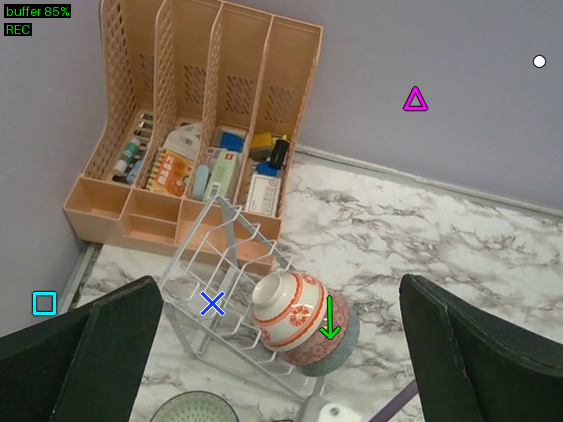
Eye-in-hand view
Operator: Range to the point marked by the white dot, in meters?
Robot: Somewhere near 0.66 m.
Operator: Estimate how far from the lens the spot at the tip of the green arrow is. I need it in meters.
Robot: 0.51 m, roughly.
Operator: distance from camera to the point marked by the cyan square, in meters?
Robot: About 0.62 m.
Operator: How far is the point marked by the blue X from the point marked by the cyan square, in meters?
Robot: I get 0.25 m.
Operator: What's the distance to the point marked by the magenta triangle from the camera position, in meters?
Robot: Roughly 0.76 m.
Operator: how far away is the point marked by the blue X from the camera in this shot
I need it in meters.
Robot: Estimated at 0.66 m.
